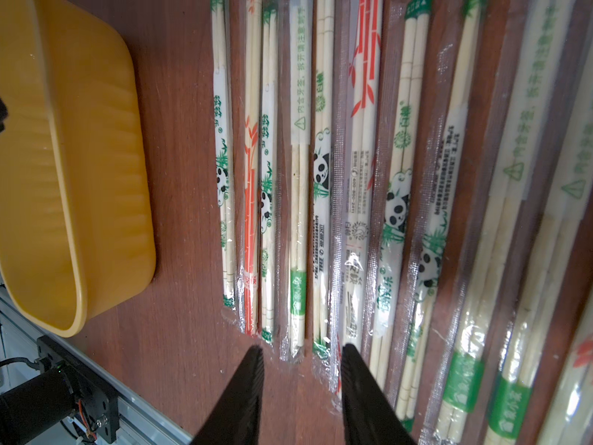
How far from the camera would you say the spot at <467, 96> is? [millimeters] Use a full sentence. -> The distance between the lens and the spot at <467, 96> is 102 millimeters.
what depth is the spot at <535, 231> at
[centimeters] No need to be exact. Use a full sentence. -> The spot at <535, 231> is at a depth of 10 centimeters.
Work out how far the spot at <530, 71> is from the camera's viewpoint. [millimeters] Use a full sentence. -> The camera is separated from the spot at <530, 71> by 92 millimeters.
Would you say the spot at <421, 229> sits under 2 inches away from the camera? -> No
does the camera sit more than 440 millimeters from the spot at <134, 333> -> No
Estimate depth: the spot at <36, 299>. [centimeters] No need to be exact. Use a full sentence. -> From where the picture was taken, the spot at <36, 299> is about 24 centimeters away.
